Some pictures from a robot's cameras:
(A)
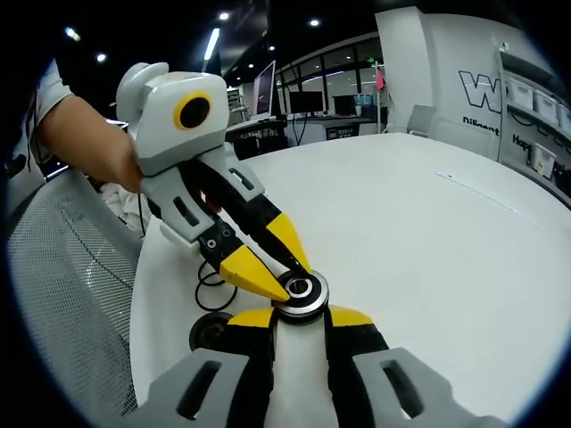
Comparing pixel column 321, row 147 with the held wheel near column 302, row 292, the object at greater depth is pixel column 321, row 147.
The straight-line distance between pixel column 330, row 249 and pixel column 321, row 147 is 48.2 centimetres.
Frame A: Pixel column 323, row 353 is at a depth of 9.9 centimetres.
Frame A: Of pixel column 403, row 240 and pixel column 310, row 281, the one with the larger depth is pixel column 403, row 240.
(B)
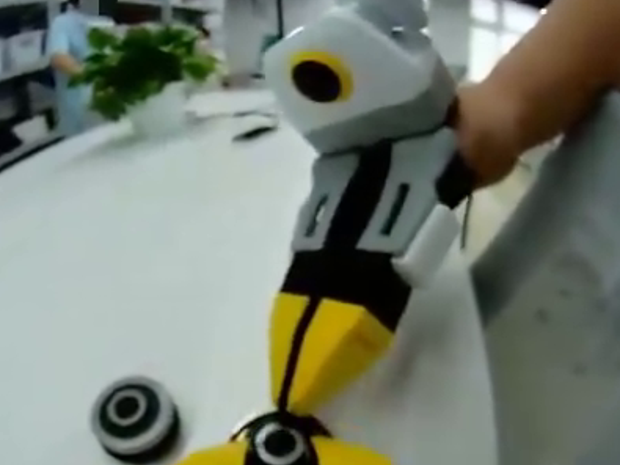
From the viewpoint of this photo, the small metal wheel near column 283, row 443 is 11.2 centimetres away.
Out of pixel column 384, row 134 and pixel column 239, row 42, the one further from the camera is pixel column 239, row 42.
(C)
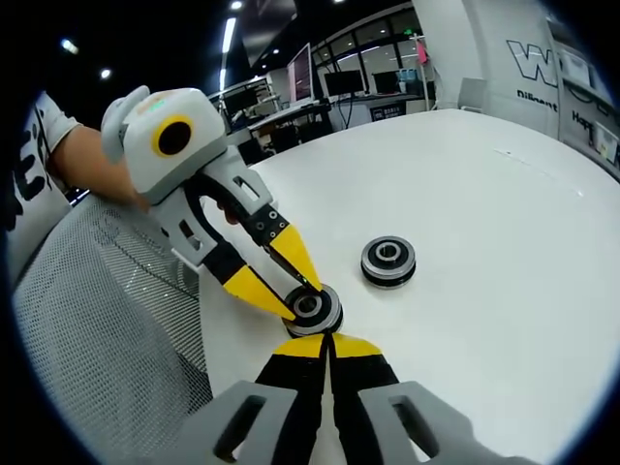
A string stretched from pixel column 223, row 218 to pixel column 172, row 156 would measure 25.7 centimetres.
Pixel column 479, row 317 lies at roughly 10.2 centimetres from the camera.
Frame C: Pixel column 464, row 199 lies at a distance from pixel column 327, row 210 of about 17.5 centimetres.
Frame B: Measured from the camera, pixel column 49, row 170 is 61.2 centimetres away.
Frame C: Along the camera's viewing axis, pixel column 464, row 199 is 20.2 centimetres out.
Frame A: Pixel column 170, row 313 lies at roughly 13.0 centimetres from the camera.
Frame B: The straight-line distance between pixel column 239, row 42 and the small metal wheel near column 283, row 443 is 547.6 centimetres.
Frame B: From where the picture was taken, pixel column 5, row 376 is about 13.6 centimetres away.
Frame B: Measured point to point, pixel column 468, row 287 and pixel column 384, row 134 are 14.8 centimetres apart.
